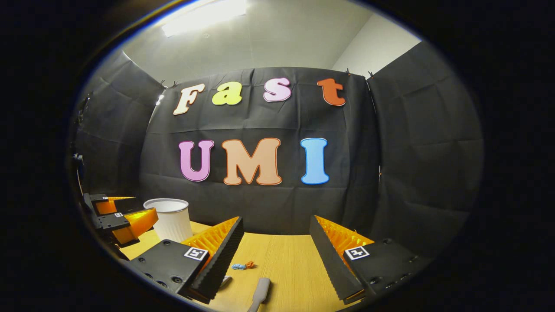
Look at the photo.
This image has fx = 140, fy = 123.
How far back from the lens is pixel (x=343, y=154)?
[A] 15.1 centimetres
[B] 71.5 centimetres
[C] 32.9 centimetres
B
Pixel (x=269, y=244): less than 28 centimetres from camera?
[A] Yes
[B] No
B
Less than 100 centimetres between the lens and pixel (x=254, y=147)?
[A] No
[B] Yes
B
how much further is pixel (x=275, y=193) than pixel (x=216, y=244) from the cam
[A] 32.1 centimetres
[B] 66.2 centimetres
B
